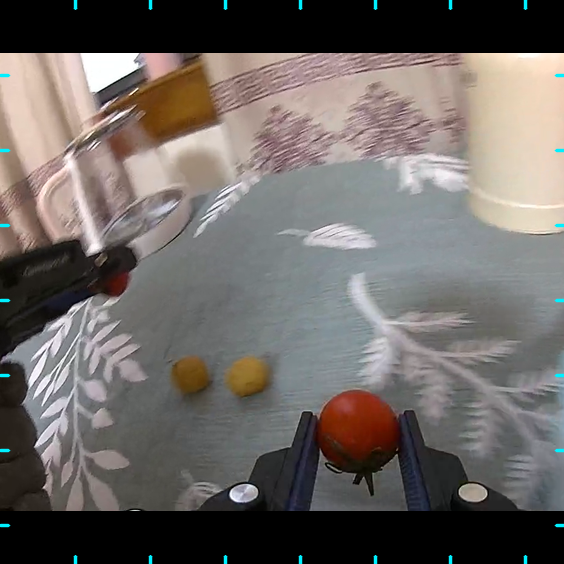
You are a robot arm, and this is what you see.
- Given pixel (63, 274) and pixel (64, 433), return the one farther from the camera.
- Pixel (64, 433)
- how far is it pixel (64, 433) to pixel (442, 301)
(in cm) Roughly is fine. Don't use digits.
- Thirty-three centimetres
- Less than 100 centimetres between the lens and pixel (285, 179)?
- Yes
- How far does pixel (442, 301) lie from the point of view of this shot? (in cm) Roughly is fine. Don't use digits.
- Twenty-five centimetres
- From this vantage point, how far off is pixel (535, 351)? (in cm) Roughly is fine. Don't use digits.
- Nineteen centimetres
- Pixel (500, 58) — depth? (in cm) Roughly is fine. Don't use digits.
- Twenty-two centimetres
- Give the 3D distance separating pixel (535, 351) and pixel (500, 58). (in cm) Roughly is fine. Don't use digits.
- Twenty-three centimetres
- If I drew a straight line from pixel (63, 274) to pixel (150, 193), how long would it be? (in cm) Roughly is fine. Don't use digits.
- Thirty-six centimetres
